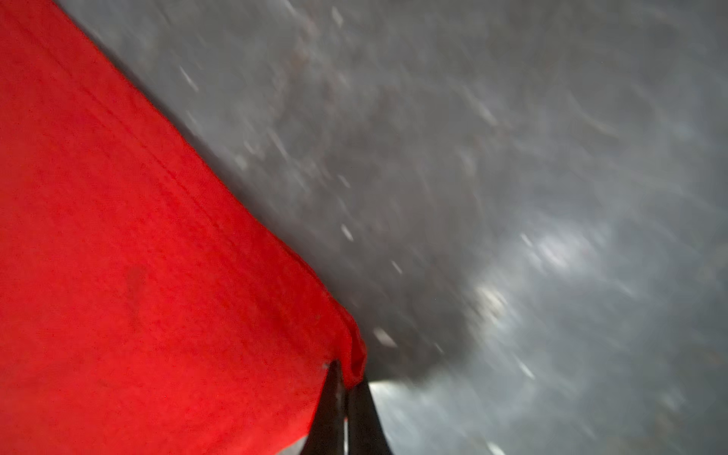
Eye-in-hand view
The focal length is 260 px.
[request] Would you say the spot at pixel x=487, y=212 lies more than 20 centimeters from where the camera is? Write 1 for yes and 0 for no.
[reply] 0
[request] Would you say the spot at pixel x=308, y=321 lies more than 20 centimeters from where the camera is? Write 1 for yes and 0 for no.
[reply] 0
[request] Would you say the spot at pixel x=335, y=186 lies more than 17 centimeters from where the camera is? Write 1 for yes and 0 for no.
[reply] 0
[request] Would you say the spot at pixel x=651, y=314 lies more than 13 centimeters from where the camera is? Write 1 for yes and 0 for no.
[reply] 0
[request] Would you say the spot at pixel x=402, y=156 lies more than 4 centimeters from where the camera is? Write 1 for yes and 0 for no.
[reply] 1
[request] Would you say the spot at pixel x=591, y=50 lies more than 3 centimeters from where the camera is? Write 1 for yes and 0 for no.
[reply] 1
